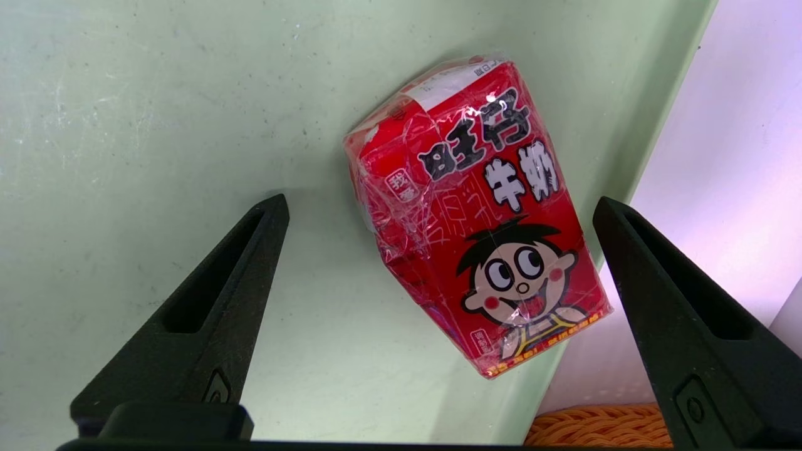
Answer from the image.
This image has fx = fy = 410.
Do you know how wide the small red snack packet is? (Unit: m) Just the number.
0.056
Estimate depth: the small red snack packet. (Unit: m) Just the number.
0.111
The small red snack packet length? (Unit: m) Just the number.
0.091
